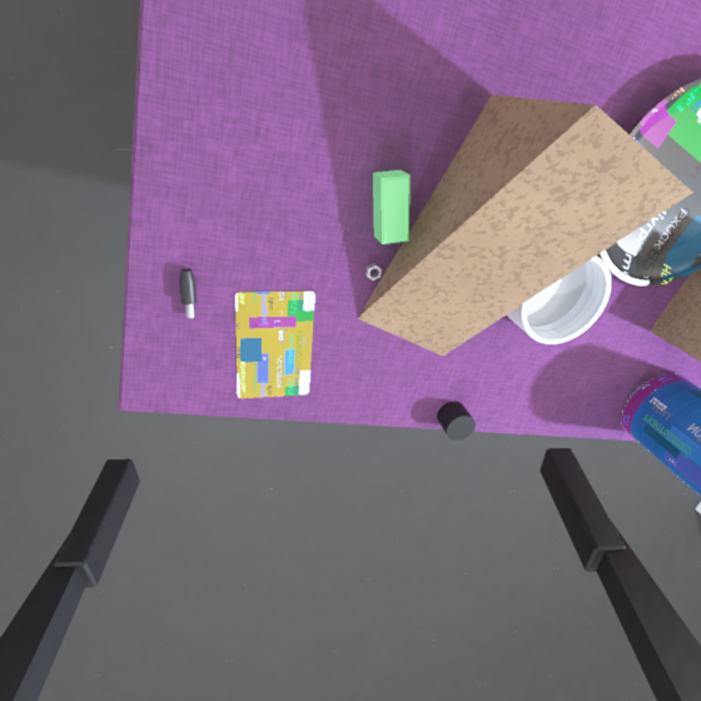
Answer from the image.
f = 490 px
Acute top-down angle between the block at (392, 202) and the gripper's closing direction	88 degrees
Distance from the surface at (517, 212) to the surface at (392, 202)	74 mm
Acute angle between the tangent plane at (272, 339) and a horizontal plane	0 degrees
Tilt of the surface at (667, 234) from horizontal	0 degrees
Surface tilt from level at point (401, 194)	1 degree
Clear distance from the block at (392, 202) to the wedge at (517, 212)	6 mm
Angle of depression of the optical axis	57 degrees
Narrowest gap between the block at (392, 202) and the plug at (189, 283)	120 mm
